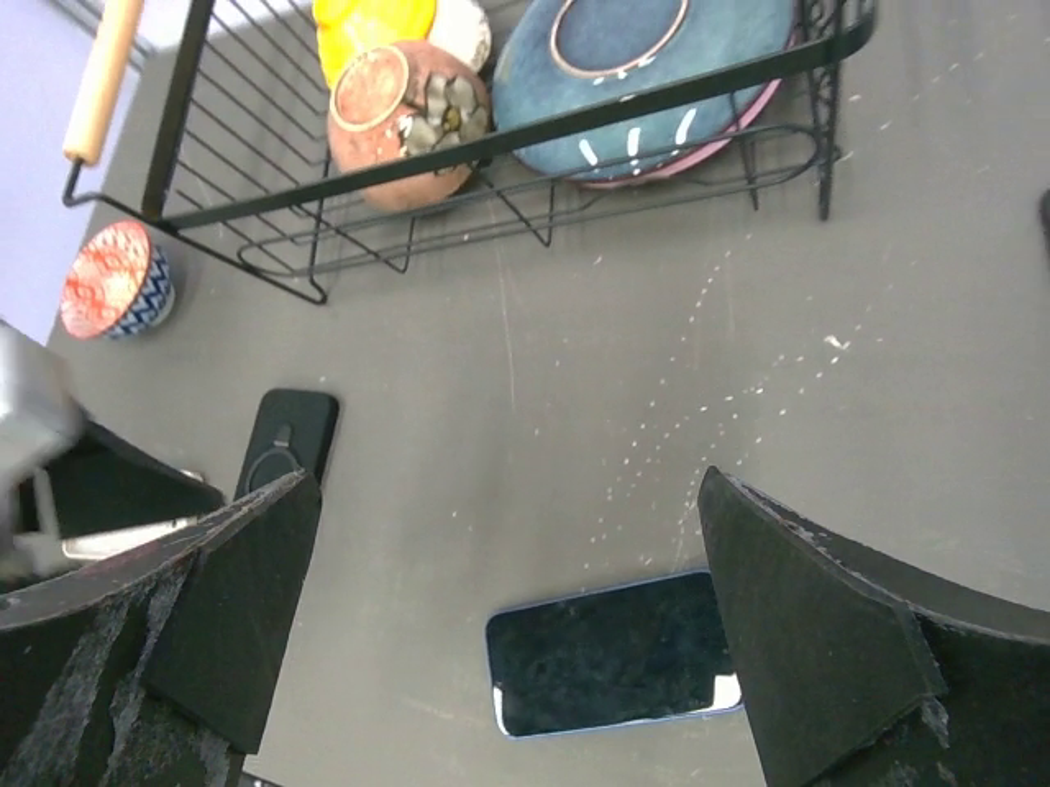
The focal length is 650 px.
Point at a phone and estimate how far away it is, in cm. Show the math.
Position in the image: (632, 655)
Edge pixels: (595, 593), (622, 723)
Size in the image = sqrt((622 - 595)**2 + (723 - 593)**2) = 133 px
Actual size ~ 6.9 cm
Distance = focal length * actual size / size in the image = 650 * 6.9 / 133 = 33.7 cm
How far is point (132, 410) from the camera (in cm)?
60.2
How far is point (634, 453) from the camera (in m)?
0.393
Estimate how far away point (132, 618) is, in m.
0.077
